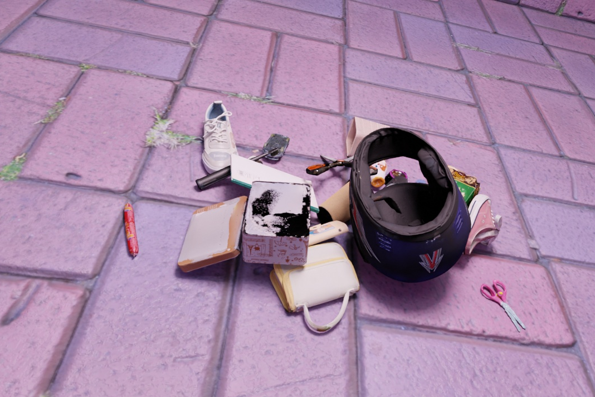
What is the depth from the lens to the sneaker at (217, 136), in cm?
129.2
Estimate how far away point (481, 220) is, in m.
1.20
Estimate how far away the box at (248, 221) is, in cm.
103.8
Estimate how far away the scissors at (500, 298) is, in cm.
113.2
